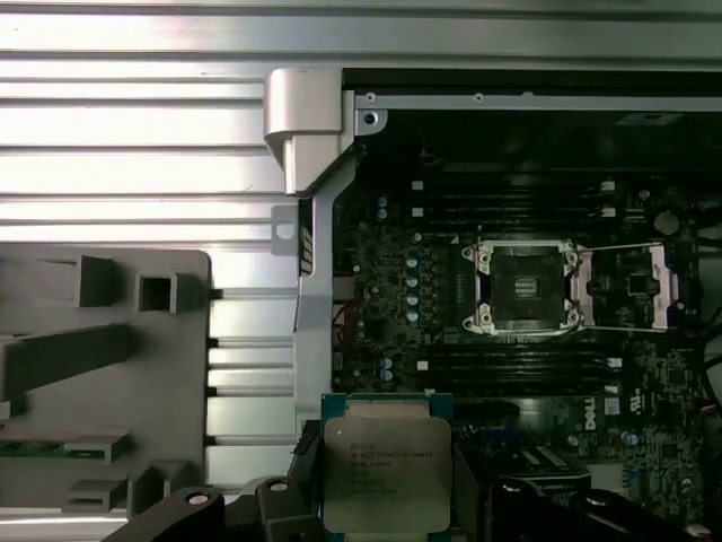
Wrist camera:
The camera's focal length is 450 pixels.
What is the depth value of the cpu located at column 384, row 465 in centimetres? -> 14.8 cm
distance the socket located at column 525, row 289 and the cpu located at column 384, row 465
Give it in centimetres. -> 24.2 cm
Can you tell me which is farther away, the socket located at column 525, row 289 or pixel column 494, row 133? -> The socket located at column 525, row 289
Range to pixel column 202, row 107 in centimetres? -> 37.0 cm
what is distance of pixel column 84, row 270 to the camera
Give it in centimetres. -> 32.3 cm
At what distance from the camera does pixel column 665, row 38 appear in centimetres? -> 37.5 cm
